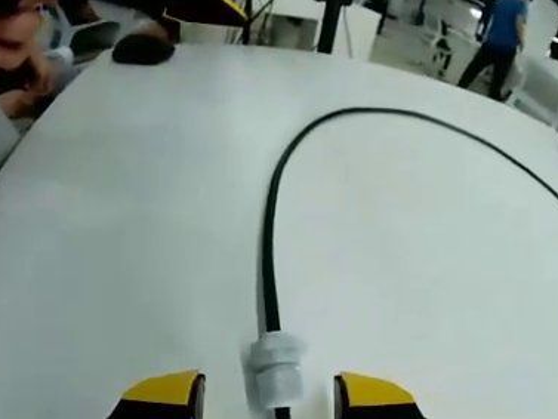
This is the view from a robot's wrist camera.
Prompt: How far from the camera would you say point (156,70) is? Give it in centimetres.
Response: around 35.9 centimetres

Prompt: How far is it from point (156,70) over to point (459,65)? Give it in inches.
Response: around 164.6 inches

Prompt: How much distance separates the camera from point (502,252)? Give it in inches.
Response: around 8.5 inches

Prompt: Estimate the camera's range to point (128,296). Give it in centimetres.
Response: around 14.1 centimetres

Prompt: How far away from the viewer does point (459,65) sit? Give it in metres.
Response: around 3.257 metres

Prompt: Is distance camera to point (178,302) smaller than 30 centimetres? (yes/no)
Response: yes

